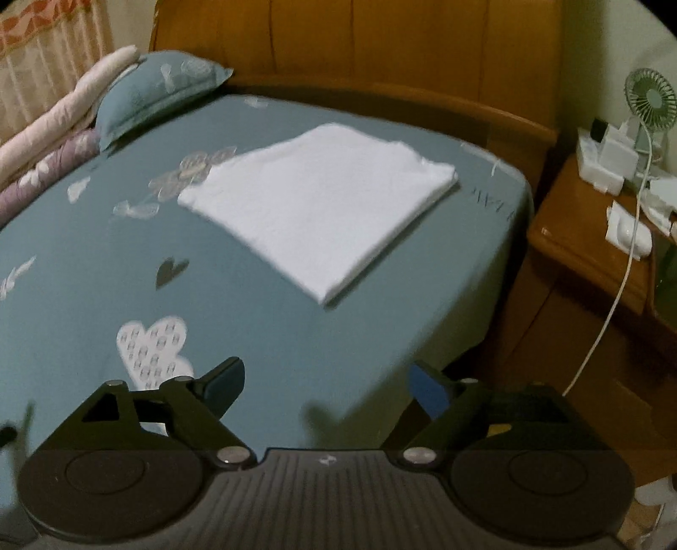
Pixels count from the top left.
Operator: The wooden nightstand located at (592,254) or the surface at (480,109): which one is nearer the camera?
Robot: the wooden nightstand located at (592,254)
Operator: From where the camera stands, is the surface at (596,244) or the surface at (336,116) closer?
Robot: the surface at (596,244)
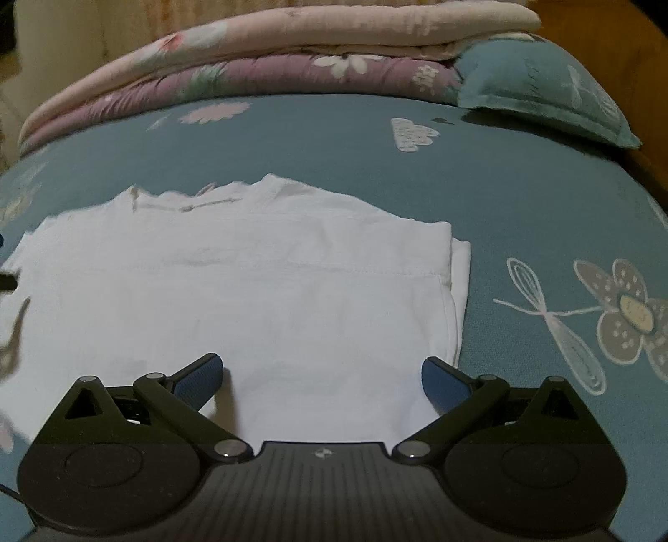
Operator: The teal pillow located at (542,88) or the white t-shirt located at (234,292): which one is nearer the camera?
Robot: the white t-shirt
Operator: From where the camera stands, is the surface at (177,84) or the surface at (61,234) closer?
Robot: the surface at (61,234)
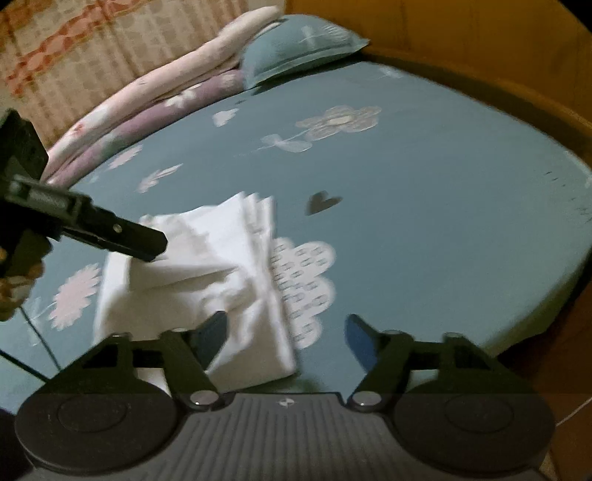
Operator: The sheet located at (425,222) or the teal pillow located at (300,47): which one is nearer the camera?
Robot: the sheet
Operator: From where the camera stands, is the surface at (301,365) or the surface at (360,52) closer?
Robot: the surface at (301,365)
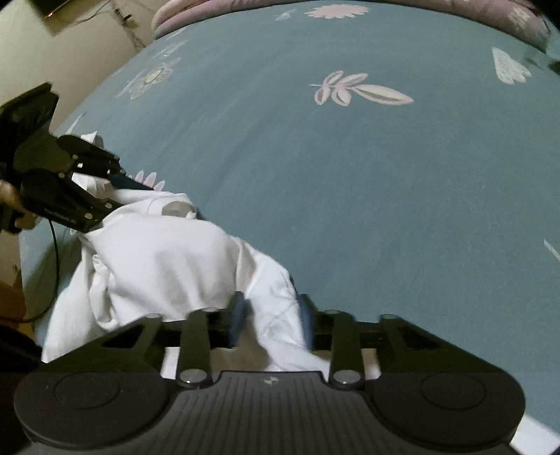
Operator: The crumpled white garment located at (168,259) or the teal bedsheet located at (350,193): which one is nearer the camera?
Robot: the crumpled white garment
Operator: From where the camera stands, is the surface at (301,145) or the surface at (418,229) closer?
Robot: the surface at (418,229)
